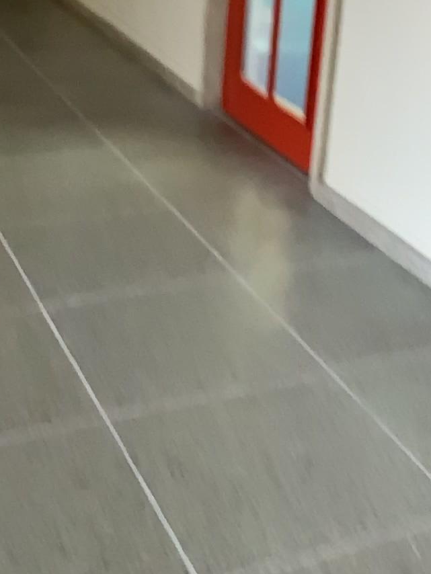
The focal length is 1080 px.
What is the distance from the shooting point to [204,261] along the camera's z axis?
396 centimetres

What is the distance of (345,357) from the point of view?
11.1ft

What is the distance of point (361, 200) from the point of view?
4229 millimetres

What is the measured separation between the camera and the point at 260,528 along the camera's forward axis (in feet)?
8.68

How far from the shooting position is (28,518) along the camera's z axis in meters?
2.63

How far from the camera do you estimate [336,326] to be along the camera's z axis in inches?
140

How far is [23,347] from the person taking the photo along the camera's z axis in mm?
3337

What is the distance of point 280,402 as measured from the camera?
3.13 meters

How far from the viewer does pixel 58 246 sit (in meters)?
4.01
